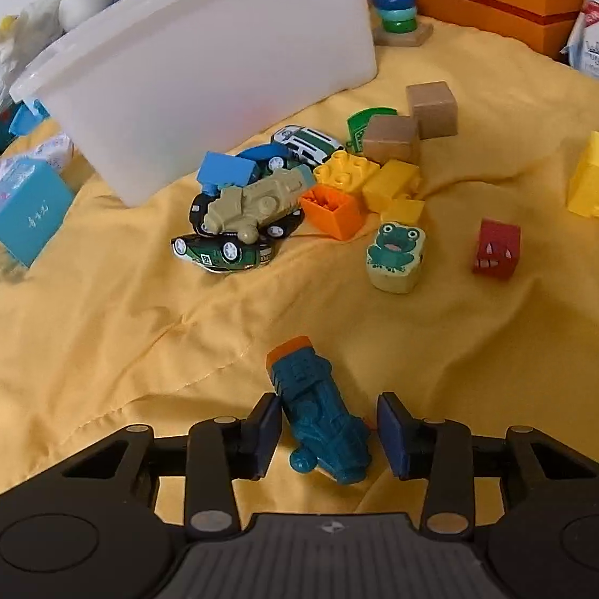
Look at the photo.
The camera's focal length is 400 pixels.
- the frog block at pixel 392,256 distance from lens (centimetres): 18.6
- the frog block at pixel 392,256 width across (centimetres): 2.7
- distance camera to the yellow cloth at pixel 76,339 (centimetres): 21.2
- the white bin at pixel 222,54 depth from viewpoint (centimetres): 22.1
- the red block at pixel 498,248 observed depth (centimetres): 17.2
